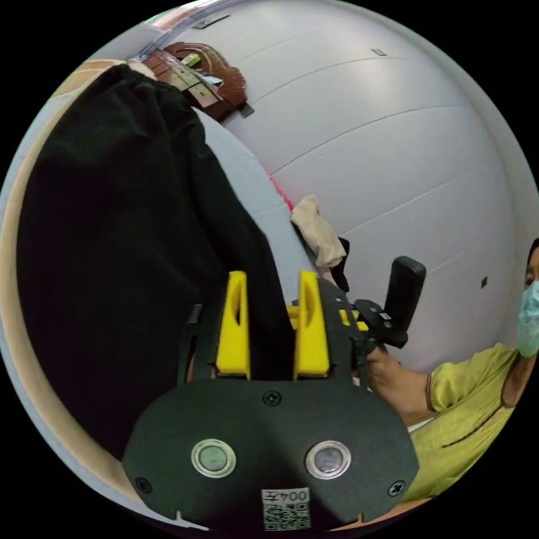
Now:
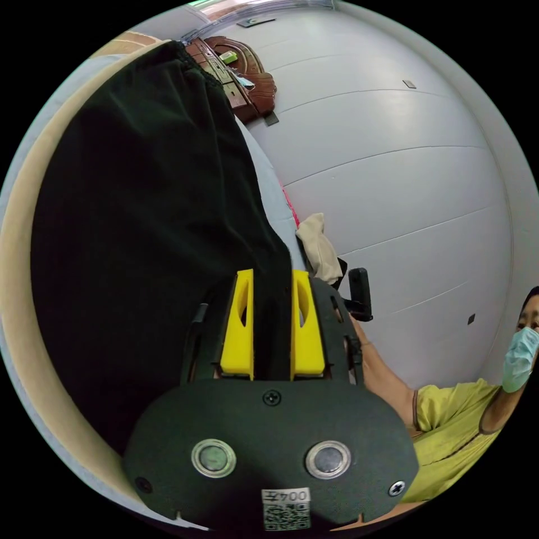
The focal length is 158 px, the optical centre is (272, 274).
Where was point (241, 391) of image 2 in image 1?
on the gripper
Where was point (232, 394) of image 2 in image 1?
on the gripper
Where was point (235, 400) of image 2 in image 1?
on the gripper
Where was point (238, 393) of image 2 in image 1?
on the gripper
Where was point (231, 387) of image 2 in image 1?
on the gripper
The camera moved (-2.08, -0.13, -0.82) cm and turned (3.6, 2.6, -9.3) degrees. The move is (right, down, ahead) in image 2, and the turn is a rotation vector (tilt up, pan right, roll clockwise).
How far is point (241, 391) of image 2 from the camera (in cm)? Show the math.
Same point in image 1: it moves with the camera, so can't triangulate
Depth ≈ 4.7 cm
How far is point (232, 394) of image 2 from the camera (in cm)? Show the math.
Same point in image 1: it moves with the camera, so can't triangulate
Depth ≈ 4.6 cm
